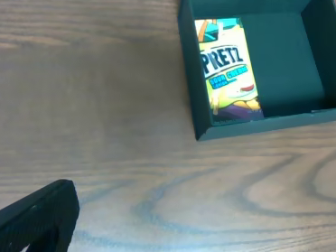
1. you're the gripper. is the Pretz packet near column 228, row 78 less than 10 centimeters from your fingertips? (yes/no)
No
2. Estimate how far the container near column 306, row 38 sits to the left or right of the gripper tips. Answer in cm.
Right by 15.0 centimeters
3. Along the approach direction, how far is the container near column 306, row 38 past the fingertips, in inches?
14.7 inches
